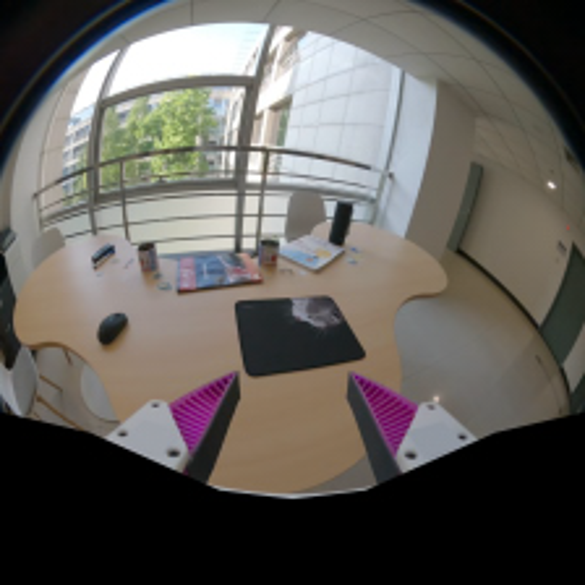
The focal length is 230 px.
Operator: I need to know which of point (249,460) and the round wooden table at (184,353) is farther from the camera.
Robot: The round wooden table at (184,353), I'd say.
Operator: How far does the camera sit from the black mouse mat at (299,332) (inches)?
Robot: Roughly 22.4 in.
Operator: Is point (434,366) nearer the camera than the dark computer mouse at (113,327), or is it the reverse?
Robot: Pretty sure it's the dark computer mouse at (113,327).
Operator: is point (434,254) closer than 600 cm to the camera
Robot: yes
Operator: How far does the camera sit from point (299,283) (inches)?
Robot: The depth is 29.7 in.
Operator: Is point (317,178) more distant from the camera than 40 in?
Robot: yes
